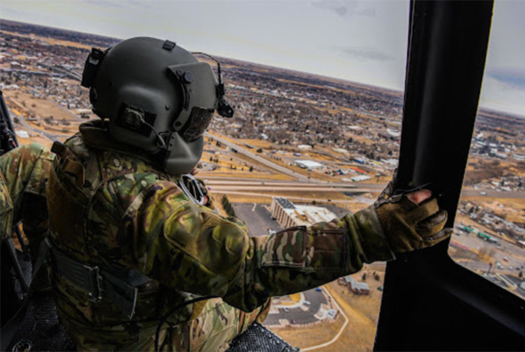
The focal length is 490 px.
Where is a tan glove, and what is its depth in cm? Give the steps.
Position in the image: (410, 221)
Opposite edges: (374, 205), (446, 237)
Size in pixels = sqrt((446 - 374)^2 + (237 - 205)^2) = 79 px
Actual size: about 14.6 cm
Distance from the camera = focal length * actual size / size in pixels = 490 * 14.6 / 79 = 90.6 cm
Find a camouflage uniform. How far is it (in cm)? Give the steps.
Position in the image: (180, 254)
Opposite edges: (51, 236), (390, 257)
Size in pixels = sqrt((390 - 51)^2 + (257 - 236)^2) = 340 px
Actual size: about 66.1 cm
Distance from the camera = focal length * actual size / size in pixels = 490 * 66.1 / 340 = 95.3 cm
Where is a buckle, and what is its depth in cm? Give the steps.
Position in the image: (94, 284)
Opposite edges: (93, 266), (96, 302)
Size in pixels = sqrt((96 - 93)^2 + (302 - 266)^2) = 36 px
Actual size: about 8.0 cm
Distance from the camera = focal length * actual size / size in pixels = 490 * 8.0 / 36 = 108.9 cm
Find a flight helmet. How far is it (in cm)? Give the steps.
Position in the image: (156, 99)
Opposite edges: (91, 49), (202, 138)
Size in pixels = sqrt((202 - 91)^2 + (138 - 49)^2) = 142 px
Actual size: about 31.6 cm
Distance from the camera = focal length * actual size / size in pixels = 490 * 31.6 / 142 = 109.0 cm
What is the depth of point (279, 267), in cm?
91.5
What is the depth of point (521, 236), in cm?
117.8
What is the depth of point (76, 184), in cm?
101.7
